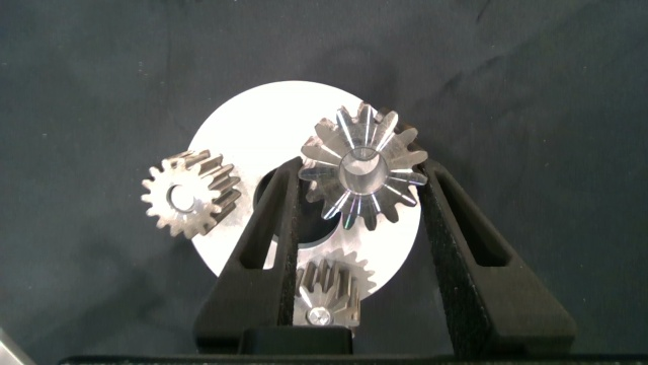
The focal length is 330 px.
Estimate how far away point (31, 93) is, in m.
0.19
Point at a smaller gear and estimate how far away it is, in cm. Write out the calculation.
Pixel: (192, 197)
Endpoints: (158, 219), (221, 162)
Apparent size = sqrt((221 - 158)^2 + (219 - 162)^2) = 85 px
Real size ≈ 4.2 cm
Distance = focal length * real size / apparent size = 330 * 4.2 / 85 = 16.3 cm
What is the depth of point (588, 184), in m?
0.17
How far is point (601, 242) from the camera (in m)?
0.18
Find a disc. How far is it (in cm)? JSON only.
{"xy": [257, 130], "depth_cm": 17.7}
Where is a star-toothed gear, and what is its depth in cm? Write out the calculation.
Pixel: (360, 161)
Endpoints: (309, 141), (408, 188)
Apparent size = sqrt((408 - 309)^2 + (188 - 141)^2) = 110 px
Real size ≈ 3.6 cm
Distance = focal length * real size / apparent size = 330 * 3.6 / 110 = 10.8 cm
